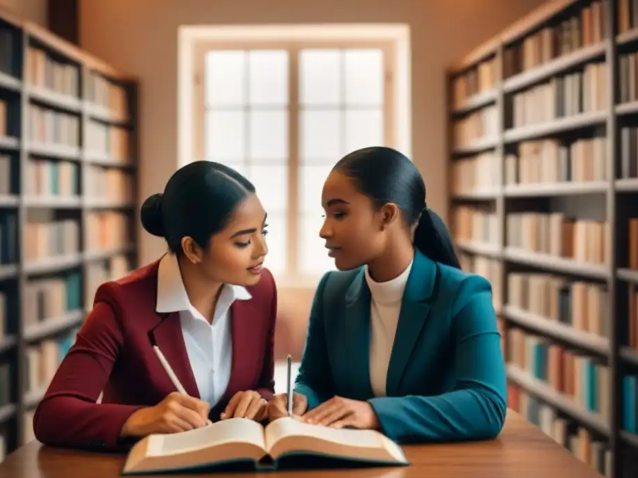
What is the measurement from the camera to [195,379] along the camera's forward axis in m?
2.03

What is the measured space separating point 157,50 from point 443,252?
16.3ft

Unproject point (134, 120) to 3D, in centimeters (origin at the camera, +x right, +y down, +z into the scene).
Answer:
(-131, -84, 669)

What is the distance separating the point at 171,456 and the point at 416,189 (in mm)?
839

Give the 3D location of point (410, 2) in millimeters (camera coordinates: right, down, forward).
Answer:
(650, -1684, 6670)

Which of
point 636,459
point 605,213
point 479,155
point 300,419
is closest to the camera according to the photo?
point 300,419

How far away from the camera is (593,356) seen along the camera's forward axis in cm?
457

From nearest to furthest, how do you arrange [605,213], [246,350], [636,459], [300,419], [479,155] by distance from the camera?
[300,419]
[246,350]
[636,459]
[605,213]
[479,155]

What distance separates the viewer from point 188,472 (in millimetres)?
1586

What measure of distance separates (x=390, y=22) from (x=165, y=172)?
1933 mm

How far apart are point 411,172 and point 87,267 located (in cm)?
406

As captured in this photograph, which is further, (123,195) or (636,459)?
(123,195)

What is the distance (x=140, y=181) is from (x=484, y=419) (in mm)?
5189

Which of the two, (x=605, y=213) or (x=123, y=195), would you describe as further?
(x=123, y=195)

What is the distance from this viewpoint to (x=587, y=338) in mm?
4265

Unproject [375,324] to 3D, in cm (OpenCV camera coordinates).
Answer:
(13, 19, 211)

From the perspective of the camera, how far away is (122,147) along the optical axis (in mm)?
6568

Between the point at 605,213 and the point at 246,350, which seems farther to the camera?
the point at 605,213

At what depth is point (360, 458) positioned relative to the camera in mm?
1604

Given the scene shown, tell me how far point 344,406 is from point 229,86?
5.53 metres

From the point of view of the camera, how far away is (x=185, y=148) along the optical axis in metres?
6.83

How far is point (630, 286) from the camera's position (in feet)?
12.9

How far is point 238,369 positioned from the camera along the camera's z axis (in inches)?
82.8
